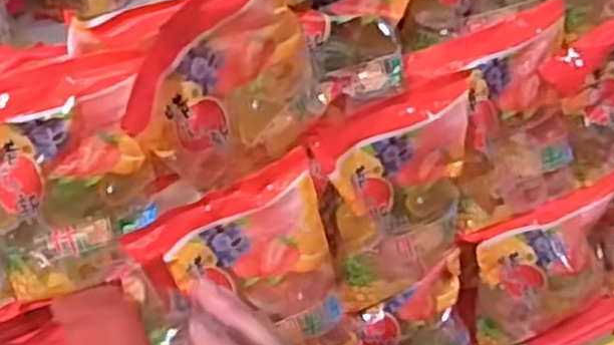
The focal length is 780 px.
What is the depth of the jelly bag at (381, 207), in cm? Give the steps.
Edge pixels: (466, 77), (352, 310)
True size ≈ 23.6 cm
Size in pixels = √((466 - 352)² + (310 - 77)²) = 259 px
Depth = focal length × true size / size in pixels = 780 × 23.6 / 259 = 71.1 cm
